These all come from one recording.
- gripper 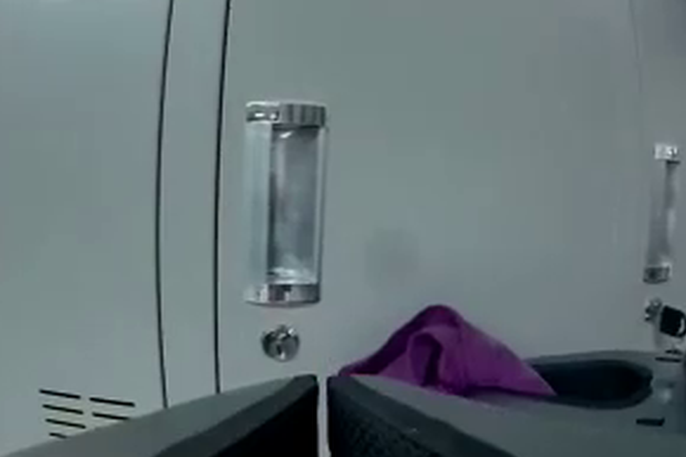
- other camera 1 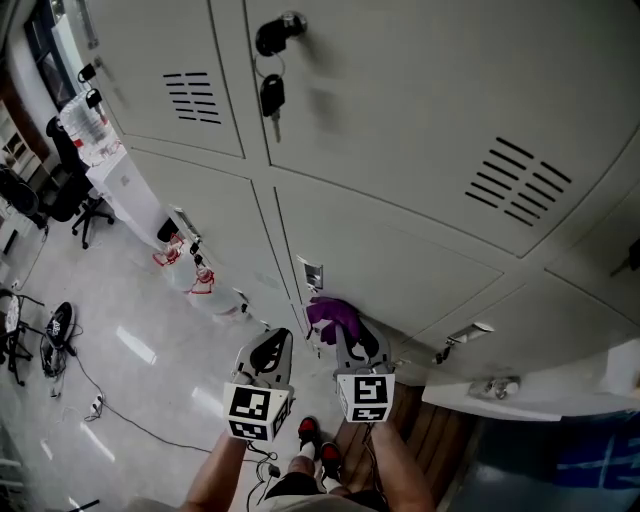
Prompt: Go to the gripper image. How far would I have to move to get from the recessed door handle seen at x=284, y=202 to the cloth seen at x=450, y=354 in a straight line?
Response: 11.9 centimetres

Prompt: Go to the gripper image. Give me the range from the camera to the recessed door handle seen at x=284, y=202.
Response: 18.3 centimetres

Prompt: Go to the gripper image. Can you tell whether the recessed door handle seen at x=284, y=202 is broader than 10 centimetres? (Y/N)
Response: N

